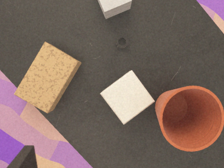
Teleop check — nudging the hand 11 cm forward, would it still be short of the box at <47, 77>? yes
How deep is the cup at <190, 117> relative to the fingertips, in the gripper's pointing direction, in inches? approx. 6.9 in
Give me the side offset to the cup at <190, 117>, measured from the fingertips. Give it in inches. right by 3.1 in
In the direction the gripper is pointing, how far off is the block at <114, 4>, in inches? approx. 7.7 in
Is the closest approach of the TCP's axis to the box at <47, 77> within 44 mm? no
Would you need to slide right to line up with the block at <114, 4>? no
